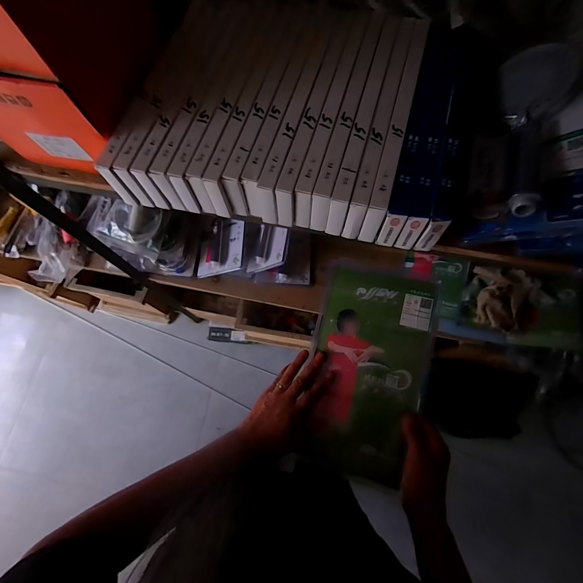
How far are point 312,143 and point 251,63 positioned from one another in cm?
15.7

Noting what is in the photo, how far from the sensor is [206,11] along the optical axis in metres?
0.432

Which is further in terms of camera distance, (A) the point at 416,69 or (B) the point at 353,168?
(A) the point at 416,69

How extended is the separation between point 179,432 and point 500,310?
1420mm

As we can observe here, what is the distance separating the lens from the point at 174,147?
0.352 m

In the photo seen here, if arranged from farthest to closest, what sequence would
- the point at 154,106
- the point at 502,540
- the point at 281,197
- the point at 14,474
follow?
the point at 14,474 → the point at 502,540 → the point at 154,106 → the point at 281,197

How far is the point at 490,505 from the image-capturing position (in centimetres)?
126.2

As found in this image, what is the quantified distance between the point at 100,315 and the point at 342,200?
56.14 inches

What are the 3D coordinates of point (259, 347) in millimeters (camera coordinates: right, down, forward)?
(-148, 259, 1393)

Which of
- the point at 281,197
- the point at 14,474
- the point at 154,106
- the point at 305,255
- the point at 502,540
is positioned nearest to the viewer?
the point at 281,197

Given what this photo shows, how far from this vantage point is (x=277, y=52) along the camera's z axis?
407mm

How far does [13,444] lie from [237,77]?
182.9 cm

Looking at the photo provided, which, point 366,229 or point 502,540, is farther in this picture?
point 502,540

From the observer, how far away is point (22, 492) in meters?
1.389

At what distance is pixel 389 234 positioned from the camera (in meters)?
0.363

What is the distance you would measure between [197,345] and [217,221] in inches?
28.52

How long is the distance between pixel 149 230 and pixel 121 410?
1.105m

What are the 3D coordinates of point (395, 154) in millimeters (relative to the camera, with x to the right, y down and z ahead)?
(121, -159, 347)

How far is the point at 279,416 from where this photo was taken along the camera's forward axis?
434mm

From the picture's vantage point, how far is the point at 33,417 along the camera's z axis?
1.382m

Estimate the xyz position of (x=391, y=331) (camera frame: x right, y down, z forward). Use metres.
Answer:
(0.149, 0.060, 0.447)

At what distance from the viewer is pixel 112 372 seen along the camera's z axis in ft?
4.785

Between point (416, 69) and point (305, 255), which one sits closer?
point (416, 69)
